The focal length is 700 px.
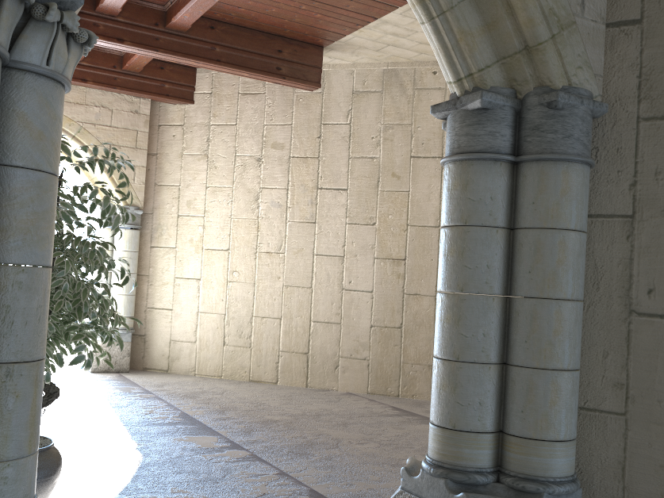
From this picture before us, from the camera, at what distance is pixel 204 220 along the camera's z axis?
753 cm

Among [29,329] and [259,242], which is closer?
[29,329]

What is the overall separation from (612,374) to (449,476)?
669mm

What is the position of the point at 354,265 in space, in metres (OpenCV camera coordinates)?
(0.22, 0.16, 7.10)

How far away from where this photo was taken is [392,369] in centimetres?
694

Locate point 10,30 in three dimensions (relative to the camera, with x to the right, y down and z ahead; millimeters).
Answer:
(-731, -497, 1585)

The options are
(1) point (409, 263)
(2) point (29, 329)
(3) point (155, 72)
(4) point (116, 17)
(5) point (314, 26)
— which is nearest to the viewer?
(2) point (29, 329)

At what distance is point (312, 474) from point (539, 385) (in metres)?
1.92

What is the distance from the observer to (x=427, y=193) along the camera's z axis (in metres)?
6.97

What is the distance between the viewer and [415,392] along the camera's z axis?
687 centimetres

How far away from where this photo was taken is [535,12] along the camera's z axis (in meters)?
2.32

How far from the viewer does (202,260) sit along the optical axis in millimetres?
7504

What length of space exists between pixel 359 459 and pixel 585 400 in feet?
6.83

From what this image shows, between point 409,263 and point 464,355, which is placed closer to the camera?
point 464,355

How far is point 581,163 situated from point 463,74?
1.63ft

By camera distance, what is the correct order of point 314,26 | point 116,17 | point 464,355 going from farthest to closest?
point 314,26 > point 116,17 > point 464,355

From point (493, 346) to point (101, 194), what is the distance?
592cm

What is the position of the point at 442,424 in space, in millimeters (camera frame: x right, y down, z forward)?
(378, 604, 2418)

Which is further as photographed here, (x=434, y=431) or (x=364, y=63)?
(x=364, y=63)

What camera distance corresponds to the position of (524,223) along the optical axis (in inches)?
94.3

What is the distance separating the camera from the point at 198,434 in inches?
184

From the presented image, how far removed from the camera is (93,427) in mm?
4671

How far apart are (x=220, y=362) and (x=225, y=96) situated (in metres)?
2.85
